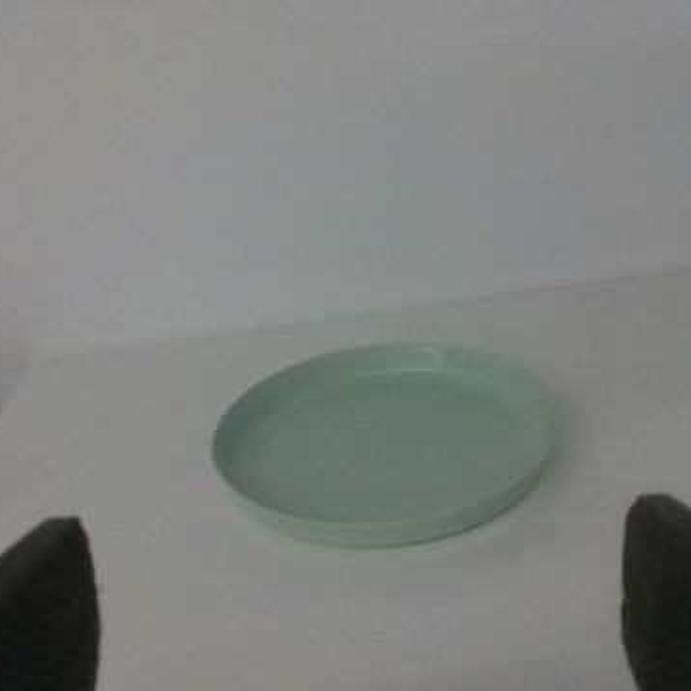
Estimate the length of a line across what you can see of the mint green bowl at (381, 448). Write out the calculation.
Physical span ≈ 17.7 cm
Opposite edges: (214, 445), (551, 445)
Apparent span = 551 - 214 = 337 px
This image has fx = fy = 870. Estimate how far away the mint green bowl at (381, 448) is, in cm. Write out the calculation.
Depth = focal length * physical span / apparent span = 870 * 17.7 / 337 = 45.7 cm
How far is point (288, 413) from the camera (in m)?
0.511
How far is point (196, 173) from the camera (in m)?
0.583
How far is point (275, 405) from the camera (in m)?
0.512
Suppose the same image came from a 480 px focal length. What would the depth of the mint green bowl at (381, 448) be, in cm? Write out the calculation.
Depth = focal length * physical span / apparent span = 480 * 17.7 / 337 = 25.2 cm
